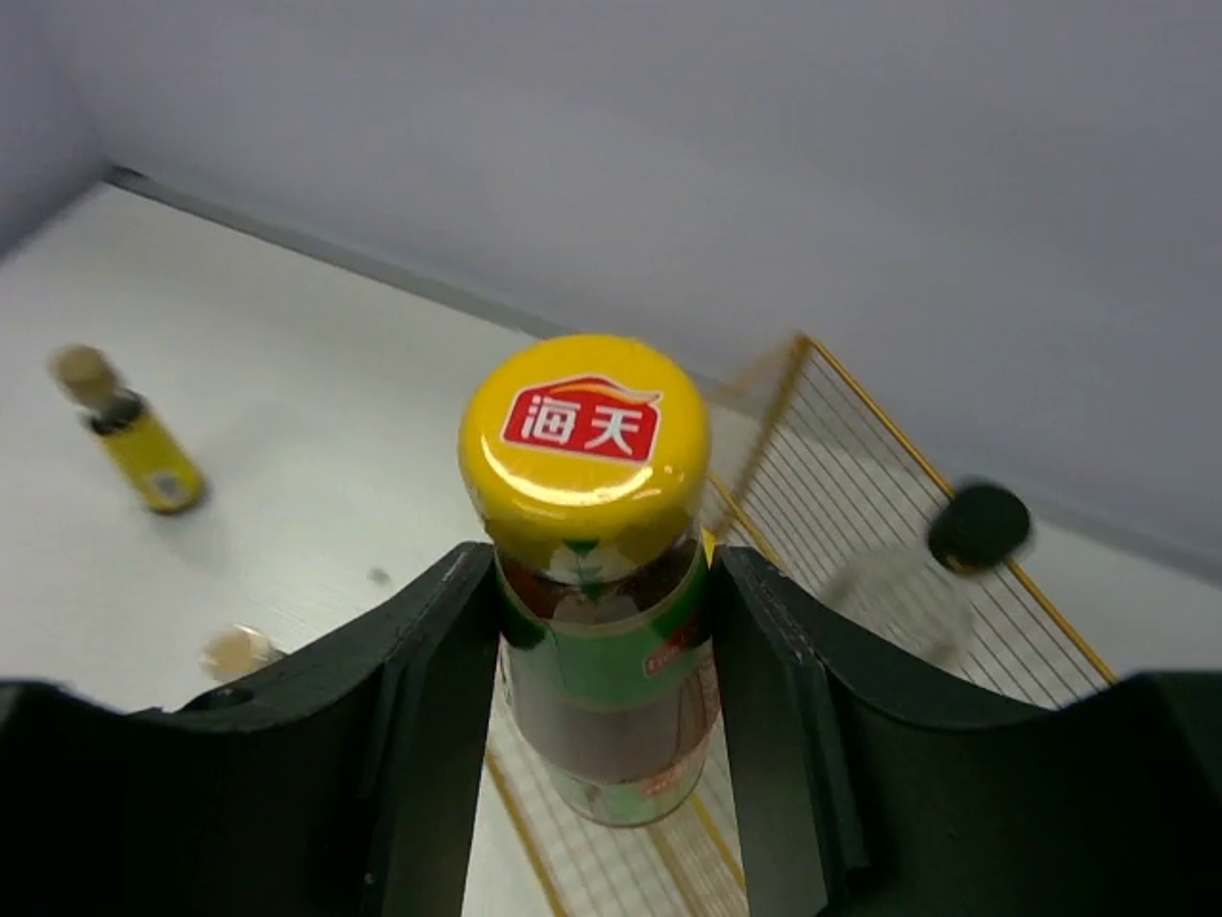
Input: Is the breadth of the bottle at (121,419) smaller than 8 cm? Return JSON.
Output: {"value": true}
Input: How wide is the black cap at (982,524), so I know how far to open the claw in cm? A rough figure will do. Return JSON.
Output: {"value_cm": 4}
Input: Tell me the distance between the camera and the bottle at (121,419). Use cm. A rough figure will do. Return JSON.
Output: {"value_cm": 47}
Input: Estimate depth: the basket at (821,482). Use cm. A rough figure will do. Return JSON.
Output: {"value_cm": 61}
